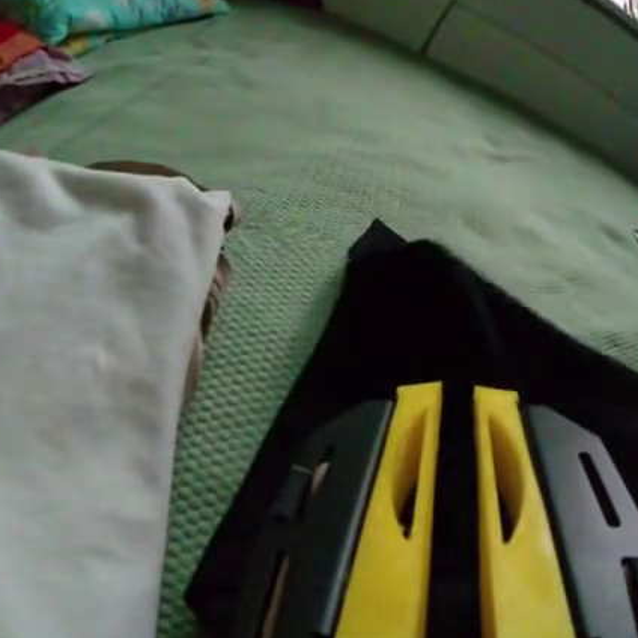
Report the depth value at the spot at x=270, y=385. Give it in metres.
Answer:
Maybe 0.285 metres.
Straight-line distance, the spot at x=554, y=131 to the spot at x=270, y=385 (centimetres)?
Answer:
Just about 143.8 centimetres.
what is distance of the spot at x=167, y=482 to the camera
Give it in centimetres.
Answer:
The camera is 18.5 centimetres from the spot at x=167, y=482.
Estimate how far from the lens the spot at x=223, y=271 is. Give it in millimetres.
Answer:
Its depth is about 277 millimetres.
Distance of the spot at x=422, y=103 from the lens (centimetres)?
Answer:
Somewhere near 87.1 centimetres.
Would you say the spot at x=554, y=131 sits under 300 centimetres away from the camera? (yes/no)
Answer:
yes
